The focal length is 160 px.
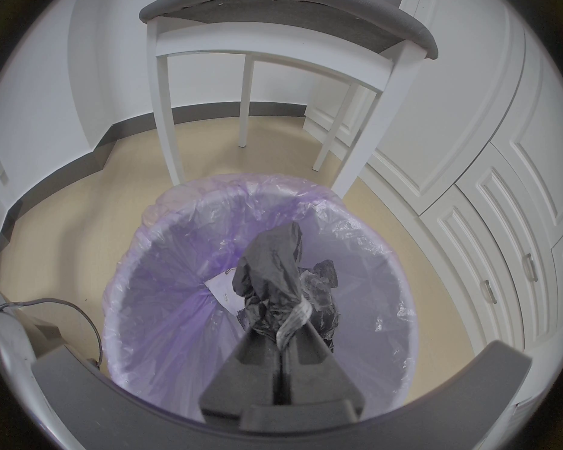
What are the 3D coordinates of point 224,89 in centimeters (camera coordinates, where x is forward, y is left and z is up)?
(65.1, 30.5, 73.7)

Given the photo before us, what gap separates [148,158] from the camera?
0.469 metres

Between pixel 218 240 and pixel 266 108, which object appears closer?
pixel 218 240

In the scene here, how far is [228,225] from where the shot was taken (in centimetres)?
13.7

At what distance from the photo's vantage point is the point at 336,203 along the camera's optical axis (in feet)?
0.482

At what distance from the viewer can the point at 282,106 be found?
0.890 m

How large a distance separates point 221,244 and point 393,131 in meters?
0.677

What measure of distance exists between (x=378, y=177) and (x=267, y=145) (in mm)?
511

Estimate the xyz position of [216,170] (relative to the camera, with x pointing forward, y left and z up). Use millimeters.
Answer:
(496, 224, 189)

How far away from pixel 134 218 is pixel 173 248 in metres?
0.389

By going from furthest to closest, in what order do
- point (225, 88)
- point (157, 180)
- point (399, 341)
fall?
point (225, 88), point (157, 180), point (399, 341)

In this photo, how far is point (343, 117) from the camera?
0.426 metres

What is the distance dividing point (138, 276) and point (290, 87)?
3.851 feet

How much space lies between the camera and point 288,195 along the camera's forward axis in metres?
0.143

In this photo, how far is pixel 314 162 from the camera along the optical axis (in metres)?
0.661

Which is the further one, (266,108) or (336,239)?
(266,108)

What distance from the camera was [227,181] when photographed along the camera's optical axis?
138mm

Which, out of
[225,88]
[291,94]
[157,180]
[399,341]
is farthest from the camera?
[291,94]

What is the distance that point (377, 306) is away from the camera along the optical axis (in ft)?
0.419

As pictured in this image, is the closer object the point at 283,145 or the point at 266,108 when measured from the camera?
the point at 283,145

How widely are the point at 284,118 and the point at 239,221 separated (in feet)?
3.547

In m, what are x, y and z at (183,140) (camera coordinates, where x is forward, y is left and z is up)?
(0.574, 0.441, 0.381)

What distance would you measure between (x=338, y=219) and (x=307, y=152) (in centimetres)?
65.3
